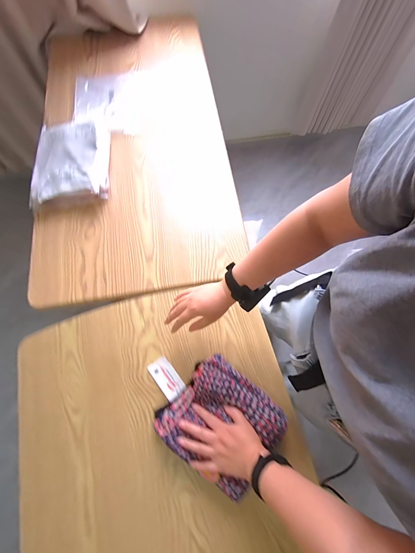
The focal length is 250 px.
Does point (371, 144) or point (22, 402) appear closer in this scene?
point (371, 144)

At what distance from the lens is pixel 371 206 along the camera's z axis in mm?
227

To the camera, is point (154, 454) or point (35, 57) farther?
point (35, 57)

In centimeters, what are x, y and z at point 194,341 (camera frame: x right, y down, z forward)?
(-3.0, 15.6, 58.9)

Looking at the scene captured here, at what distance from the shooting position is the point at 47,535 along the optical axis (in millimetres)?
472

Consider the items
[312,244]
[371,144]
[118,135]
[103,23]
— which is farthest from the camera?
[103,23]

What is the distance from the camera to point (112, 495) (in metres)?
0.49

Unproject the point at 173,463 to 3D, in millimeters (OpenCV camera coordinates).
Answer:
(-71, 393, 516)

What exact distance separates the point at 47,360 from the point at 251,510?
55.1cm

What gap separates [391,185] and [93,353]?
63.4 cm

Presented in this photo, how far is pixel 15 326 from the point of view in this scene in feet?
4.92

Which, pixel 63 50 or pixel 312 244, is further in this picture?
pixel 63 50

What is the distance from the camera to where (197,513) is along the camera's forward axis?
19.06 inches

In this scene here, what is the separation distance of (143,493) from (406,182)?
64.9cm

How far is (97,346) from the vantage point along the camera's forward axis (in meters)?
0.60

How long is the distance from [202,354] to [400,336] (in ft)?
1.45

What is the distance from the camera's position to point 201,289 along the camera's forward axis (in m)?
0.49

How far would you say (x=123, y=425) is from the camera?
536 millimetres

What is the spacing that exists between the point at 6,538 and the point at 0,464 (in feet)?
1.01

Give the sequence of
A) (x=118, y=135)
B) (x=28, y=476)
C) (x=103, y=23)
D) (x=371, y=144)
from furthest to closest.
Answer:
1. (x=103, y=23)
2. (x=118, y=135)
3. (x=28, y=476)
4. (x=371, y=144)

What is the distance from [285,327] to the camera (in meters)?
0.58

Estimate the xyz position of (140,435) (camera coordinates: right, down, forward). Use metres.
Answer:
(-0.144, 0.343, 0.530)

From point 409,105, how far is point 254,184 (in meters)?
1.46
